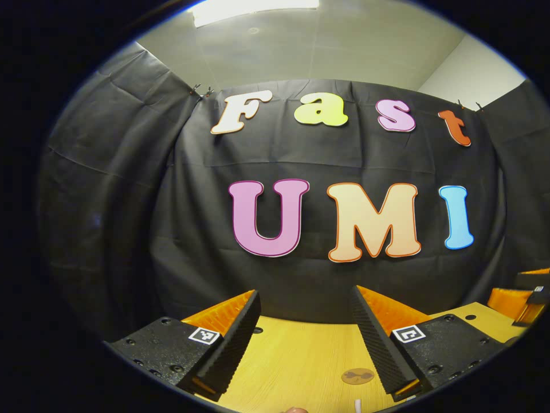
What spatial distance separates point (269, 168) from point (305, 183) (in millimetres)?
140

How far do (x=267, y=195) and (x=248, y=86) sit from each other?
626 mm

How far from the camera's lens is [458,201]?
423 millimetres

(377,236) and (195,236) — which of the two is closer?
(377,236)

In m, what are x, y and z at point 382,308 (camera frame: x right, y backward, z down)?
(0.065, -0.084, 0.074)

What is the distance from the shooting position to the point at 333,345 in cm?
38.1

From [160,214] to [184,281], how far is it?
0.322 m

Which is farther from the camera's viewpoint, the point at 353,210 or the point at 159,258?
the point at 159,258

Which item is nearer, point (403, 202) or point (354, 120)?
point (403, 202)

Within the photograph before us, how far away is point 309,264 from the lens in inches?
22.50

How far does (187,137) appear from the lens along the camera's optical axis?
69.7cm

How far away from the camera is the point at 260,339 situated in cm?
44.0

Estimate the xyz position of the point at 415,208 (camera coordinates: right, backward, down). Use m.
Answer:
(0.475, -0.492, 0.005)

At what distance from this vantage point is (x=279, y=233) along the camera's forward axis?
599 mm

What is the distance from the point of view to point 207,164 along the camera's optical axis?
0.675 m

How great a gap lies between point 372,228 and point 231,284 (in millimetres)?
545

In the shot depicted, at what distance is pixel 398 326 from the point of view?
58mm

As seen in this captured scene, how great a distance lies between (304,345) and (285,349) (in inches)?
2.55

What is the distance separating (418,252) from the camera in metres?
0.465

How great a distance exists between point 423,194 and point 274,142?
0.582m

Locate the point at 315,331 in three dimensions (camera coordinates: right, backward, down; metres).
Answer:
(0.116, -0.482, 0.490)
